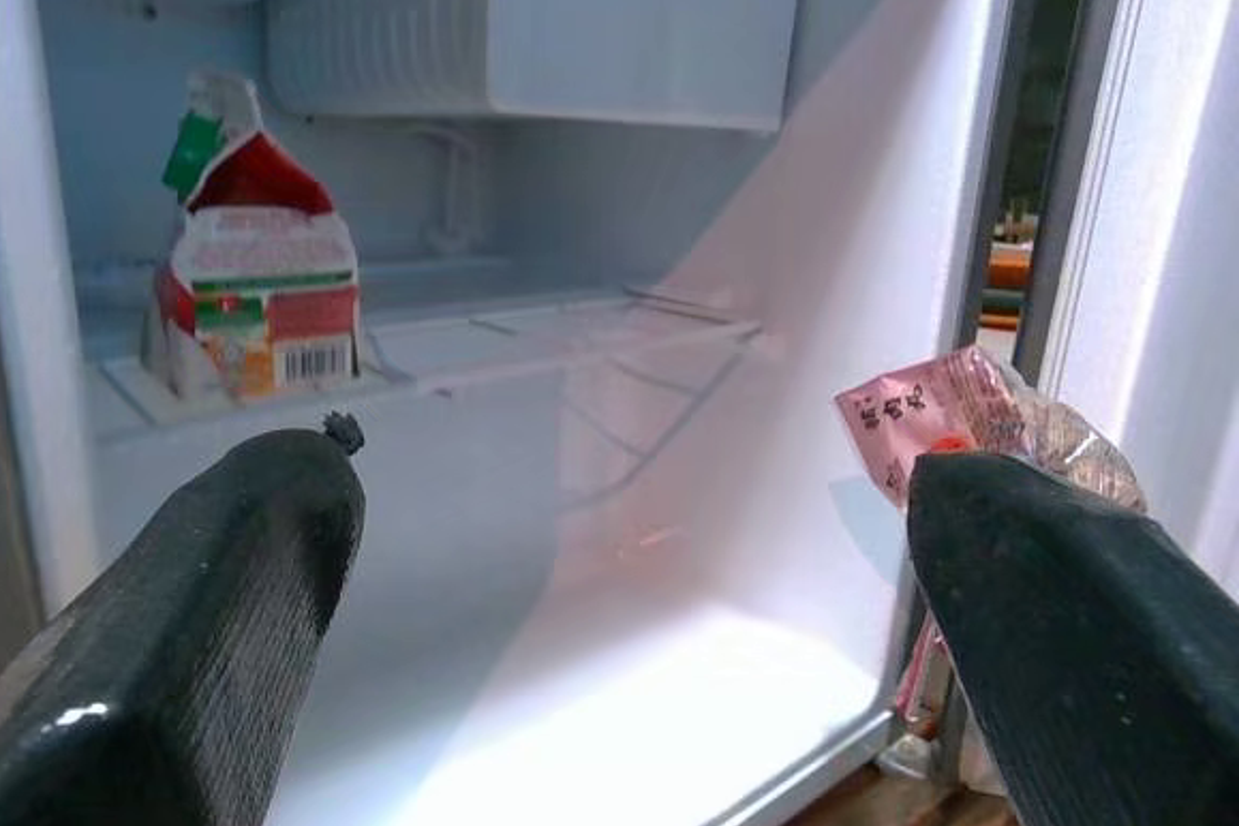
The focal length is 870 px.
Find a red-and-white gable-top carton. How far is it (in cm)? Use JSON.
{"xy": [253, 270], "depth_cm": 32.5}
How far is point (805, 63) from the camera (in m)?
0.417
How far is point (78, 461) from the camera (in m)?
0.201
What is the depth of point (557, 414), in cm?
54.8
